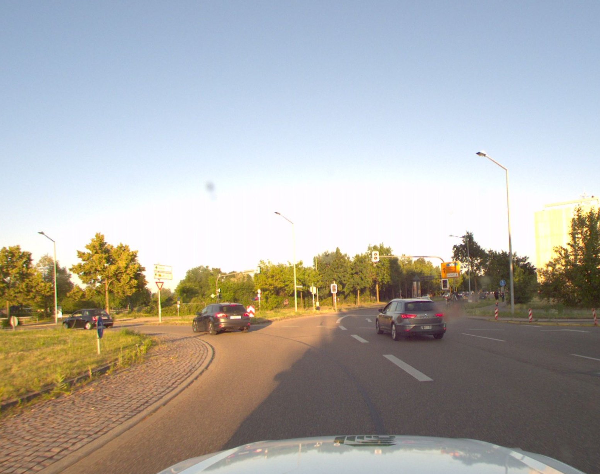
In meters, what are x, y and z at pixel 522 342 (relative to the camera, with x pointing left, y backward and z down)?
(-6.61, -9.97, 3.01)

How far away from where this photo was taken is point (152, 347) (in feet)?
40.4

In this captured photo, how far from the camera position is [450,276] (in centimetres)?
3320

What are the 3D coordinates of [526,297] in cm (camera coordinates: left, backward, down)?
(-2220, -3338, 561)

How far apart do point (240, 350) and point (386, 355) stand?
4542mm

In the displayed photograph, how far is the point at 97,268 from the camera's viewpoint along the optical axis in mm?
46730

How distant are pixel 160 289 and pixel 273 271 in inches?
1129

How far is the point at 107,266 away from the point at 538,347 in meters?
47.8

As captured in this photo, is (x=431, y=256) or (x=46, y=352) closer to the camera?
(x=46, y=352)

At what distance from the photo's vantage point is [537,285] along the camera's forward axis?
2759 centimetres

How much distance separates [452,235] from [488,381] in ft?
168

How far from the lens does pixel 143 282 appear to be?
51118mm

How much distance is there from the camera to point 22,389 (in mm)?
6247

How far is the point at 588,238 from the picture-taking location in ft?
80.0

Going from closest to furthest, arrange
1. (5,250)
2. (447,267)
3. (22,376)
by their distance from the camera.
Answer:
(22,376) < (447,267) < (5,250)

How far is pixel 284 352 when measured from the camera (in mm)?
10160

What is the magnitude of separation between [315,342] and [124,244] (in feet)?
143

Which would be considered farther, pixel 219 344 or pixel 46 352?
pixel 219 344

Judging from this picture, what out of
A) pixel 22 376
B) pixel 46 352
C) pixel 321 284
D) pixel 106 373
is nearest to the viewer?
pixel 22 376

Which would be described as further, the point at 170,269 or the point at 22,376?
the point at 170,269

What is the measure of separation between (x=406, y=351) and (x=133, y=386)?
20.4 ft

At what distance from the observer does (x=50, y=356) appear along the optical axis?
9945 millimetres

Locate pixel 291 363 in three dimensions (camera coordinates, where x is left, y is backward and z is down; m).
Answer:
(0.17, -8.41, 2.85)
